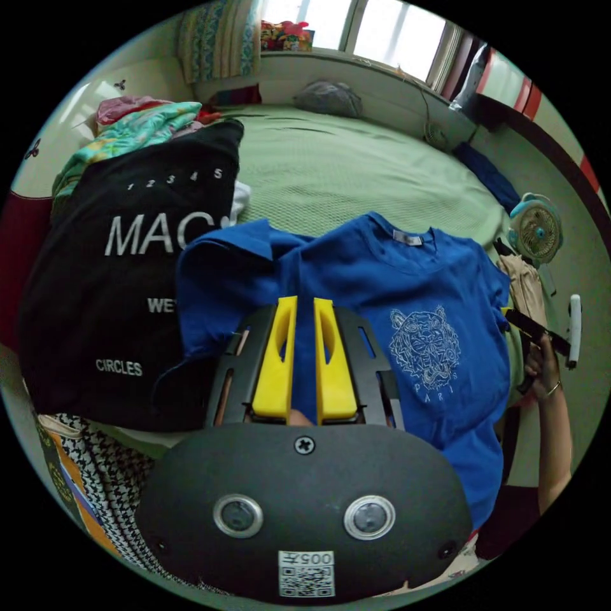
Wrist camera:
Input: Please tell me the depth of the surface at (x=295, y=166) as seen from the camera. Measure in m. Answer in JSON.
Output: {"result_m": 0.338}
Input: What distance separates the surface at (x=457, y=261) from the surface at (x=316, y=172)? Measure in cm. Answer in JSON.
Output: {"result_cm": 36.1}
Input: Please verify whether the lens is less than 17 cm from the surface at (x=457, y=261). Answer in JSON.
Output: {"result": false}
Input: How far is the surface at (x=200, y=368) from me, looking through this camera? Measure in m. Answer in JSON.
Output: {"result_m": 0.158}
